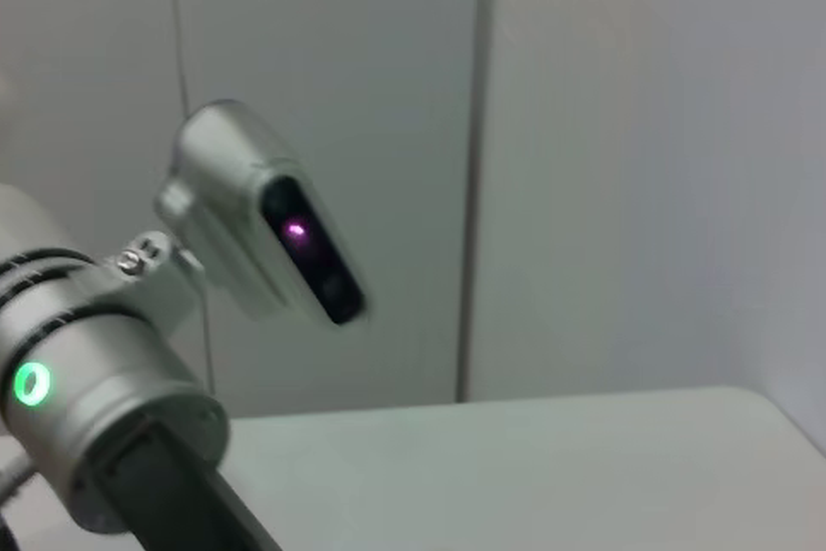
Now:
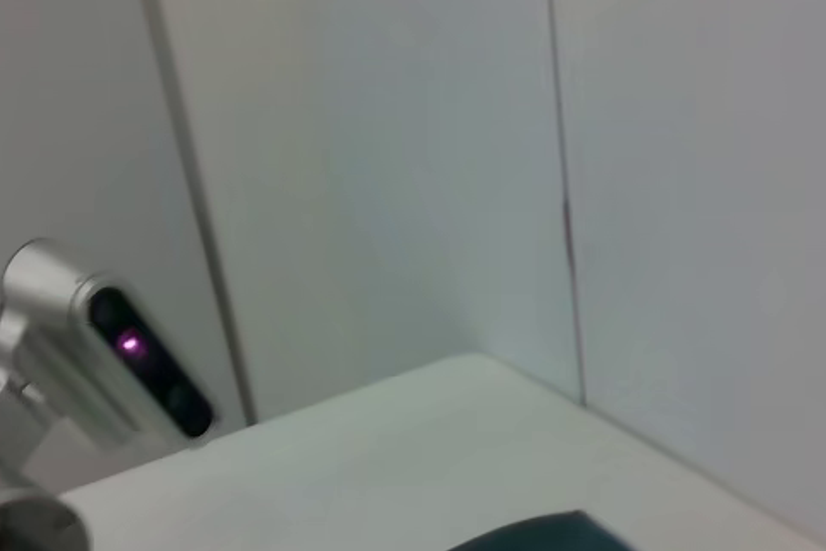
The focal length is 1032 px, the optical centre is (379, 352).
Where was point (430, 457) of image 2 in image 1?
[672, 504]
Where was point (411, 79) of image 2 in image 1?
[782, 68]
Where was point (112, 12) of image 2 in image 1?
out of view
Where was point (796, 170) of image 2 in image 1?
out of view
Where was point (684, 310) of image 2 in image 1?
out of view
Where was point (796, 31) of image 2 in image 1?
out of view
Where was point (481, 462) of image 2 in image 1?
[731, 532]
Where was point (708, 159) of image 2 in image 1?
out of view
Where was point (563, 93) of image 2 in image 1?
out of view
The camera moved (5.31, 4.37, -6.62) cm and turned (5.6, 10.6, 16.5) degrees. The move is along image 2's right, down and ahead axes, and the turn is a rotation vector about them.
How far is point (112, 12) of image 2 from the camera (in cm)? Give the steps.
Match in image 1: out of view, so can't triangulate
Estimated depth: about 133.0 cm
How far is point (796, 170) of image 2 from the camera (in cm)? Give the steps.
Match in image 1: out of view, so can't triangulate
Estimated depth: about 48.6 cm
